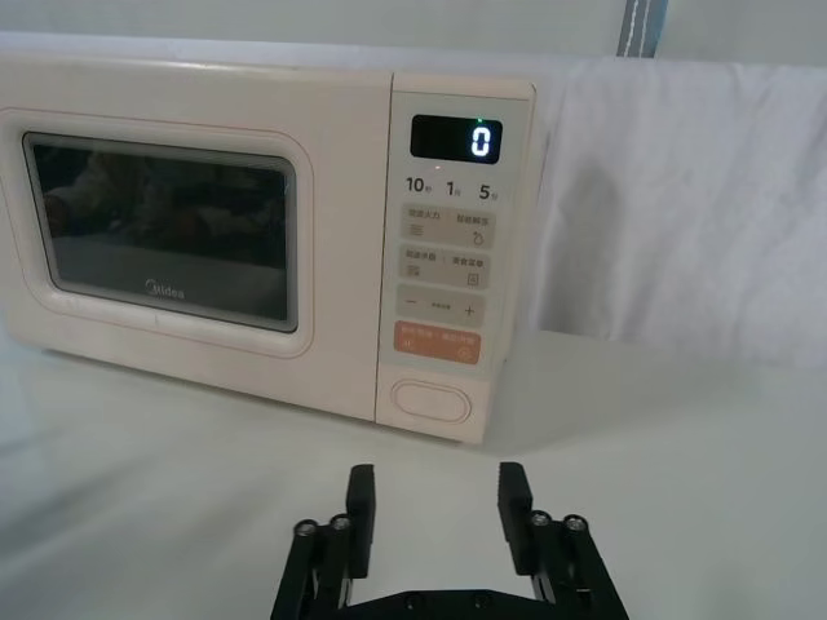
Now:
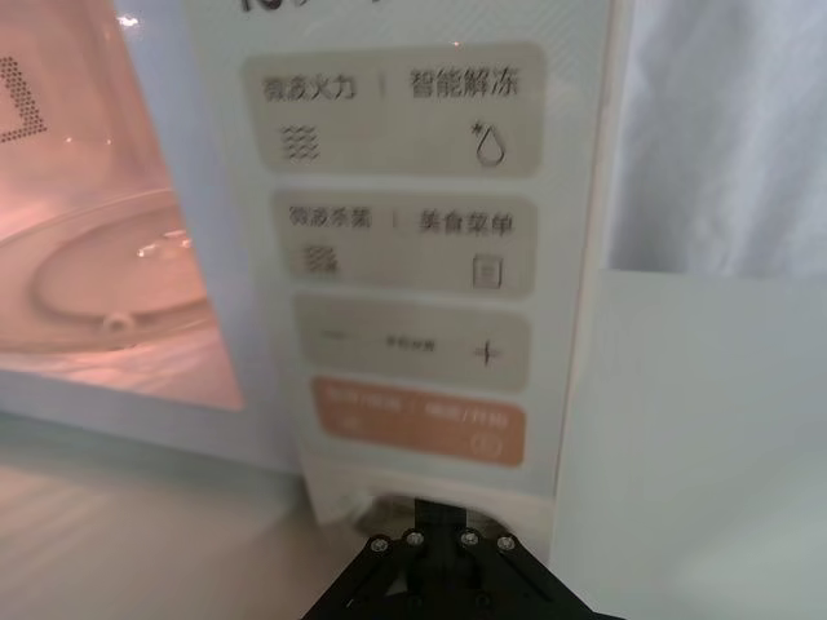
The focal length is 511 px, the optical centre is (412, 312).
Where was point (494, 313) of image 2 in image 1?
[473, 295]
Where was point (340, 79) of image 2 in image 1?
[435, 213]
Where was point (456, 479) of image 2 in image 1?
[449, 373]
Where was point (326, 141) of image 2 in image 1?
[426, 230]
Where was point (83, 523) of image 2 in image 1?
[232, 412]
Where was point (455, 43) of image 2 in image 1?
[471, 209]
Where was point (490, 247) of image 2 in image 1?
[474, 271]
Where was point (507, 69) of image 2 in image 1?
[485, 218]
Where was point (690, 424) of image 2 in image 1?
[564, 400]
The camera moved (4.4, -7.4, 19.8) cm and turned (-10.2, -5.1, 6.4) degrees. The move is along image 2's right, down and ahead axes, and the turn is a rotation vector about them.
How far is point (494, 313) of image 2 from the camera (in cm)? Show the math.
In image 1: (473, 295)
Lens distortion: small
Corrected for the turn = (473, 295) rotated by (10.2, 5.1, -6.4) degrees = (514, 192)
Parallax in y = 192 - 313 = -121 px
Pixels from centre = 192 - 312 = -120 px
Depth = (focal length × move down - pixels from centre × move ahead) / parallax = (511 × (-7.4) - (-120) × 19.8) / (-121) = (-3781.4 - (-2376)) / (-121) = -1405.4 / (-121) = 11.6 cm
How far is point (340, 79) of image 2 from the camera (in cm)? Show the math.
In image 1: (435, 213)
Lens distortion: small
Corrected for the turn = (435, 213) rotated by (10.2, 5.1, -6.4) degrees = (466, 108)
Parallax in x = 466 - 340 = 126 px
Pixels from centre = 466 - 412 = 54 px
Depth = (focal length × move right - pixels from centre × move ahead) / parallax = (511 × 4.4 - 54 × 19.8) / 126 = (2248.4 - 1069.2) / 126 = 1179.2 / 126 = 9.4 cm
